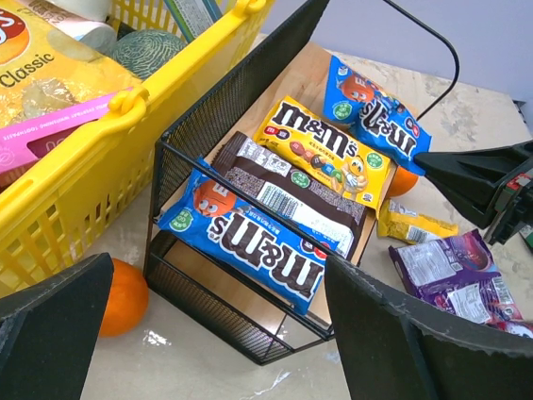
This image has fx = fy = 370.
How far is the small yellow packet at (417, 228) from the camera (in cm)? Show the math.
Actual size ≈ 4.5 cm
Opposite edges: (414, 243), (421, 214)
Size in the image = √((421 - 414)² + (243 - 214)²) = 30 px
Distance from the camera = focal length × actual size / size in the image = 370 × 4.5 / 30 = 55.5 cm
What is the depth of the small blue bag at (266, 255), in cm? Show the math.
Actual size ≈ 11.2 cm
Opposite edges: (179, 199), (316, 287)
Size in the image = √((316 - 179)² + (287 - 199)²) = 163 px
Distance from the camera = focal length × actual size / size in the image = 370 × 11.2 / 163 = 25.4 cm
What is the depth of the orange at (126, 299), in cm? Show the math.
Actual size ≈ 6.4 cm
Opposite edges: (120, 334), (133, 266)
Size in the image = √((133 - 120)² + (334 - 266)²) = 69 px
Distance from the camera = focal length × actual size / size in the image = 370 × 6.4 / 69 = 34.3 cm
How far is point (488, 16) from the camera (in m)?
0.672
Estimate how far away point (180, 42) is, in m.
0.416
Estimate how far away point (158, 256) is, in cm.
33.1
